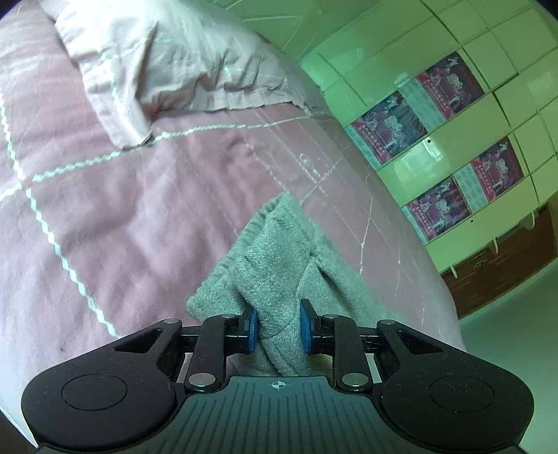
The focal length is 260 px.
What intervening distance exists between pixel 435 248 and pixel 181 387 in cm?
225.1

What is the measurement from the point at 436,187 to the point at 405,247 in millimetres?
1267

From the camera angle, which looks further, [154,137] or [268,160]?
[268,160]

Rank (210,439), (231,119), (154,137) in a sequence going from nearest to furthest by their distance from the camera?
(210,439) < (154,137) < (231,119)

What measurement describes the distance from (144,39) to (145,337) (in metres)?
0.219

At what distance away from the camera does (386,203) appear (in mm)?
915

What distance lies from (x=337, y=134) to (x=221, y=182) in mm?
926

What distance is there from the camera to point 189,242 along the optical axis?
15.8cm

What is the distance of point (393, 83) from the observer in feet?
4.671

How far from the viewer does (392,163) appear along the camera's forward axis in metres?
1.698

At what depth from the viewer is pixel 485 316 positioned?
2333 millimetres

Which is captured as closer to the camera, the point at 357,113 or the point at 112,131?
the point at 112,131

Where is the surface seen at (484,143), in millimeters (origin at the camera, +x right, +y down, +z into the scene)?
(1515, -726, 1370)

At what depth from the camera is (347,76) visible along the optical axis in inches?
59.06

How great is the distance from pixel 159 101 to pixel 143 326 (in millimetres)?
192

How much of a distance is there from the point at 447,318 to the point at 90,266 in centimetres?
112.1

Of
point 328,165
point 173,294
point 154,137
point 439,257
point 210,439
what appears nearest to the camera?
point 210,439

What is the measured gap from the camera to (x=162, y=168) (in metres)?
0.173

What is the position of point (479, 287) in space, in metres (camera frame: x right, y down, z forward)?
(2.263, 0.511, 2.272)

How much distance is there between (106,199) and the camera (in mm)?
128

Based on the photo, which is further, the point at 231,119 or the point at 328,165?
the point at 328,165

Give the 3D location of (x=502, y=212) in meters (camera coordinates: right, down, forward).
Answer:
(1.816, -0.241, 1.536)

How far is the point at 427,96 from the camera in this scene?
4.542 ft
